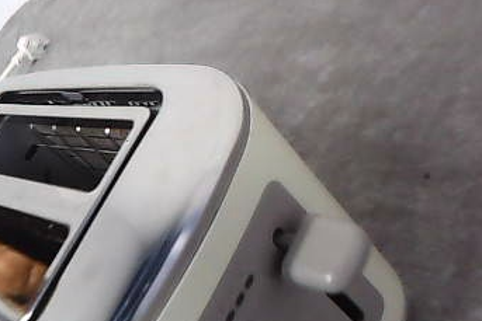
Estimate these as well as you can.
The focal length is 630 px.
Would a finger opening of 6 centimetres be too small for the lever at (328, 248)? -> no
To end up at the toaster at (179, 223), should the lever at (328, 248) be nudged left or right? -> left
